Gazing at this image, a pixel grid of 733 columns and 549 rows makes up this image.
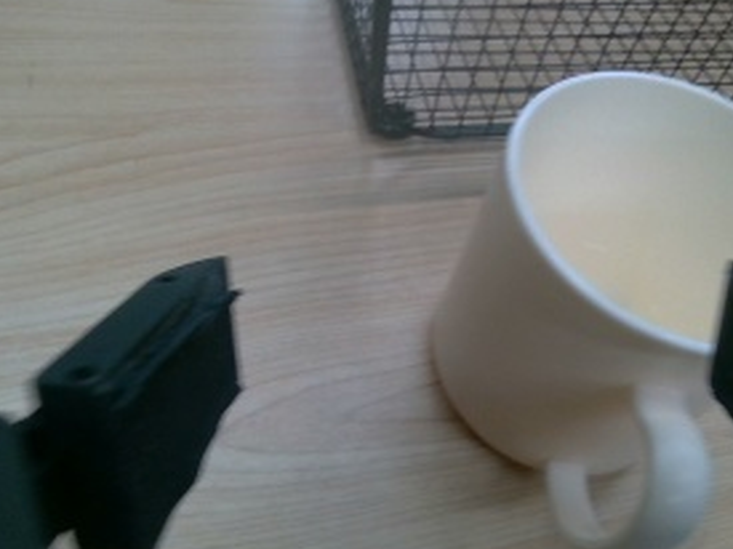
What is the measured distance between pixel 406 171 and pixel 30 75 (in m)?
0.16

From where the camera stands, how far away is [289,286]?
21.1 cm

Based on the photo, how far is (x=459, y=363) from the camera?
0.569 ft

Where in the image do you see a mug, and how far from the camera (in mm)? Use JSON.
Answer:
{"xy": [635, 265], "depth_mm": 180}

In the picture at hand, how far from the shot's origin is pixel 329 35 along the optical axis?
0.29m

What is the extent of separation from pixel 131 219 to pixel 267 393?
0.283ft

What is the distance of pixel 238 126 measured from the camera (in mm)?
251

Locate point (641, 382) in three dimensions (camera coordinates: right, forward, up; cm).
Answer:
(6.3, 12.7, -2.5)

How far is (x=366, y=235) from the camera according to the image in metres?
0.23

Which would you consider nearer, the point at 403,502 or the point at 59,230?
the point at 403,502

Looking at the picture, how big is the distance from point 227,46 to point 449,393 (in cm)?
19.4

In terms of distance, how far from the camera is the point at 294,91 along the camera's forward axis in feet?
0.87

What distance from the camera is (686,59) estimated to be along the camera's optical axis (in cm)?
30.3

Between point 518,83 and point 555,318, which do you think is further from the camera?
point 518,83

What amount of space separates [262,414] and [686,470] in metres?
0.12

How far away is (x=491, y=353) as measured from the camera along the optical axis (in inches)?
6.09

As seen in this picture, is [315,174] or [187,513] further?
[315,174]

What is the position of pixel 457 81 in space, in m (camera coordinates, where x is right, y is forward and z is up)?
(0.044, 0.275, 0.093)
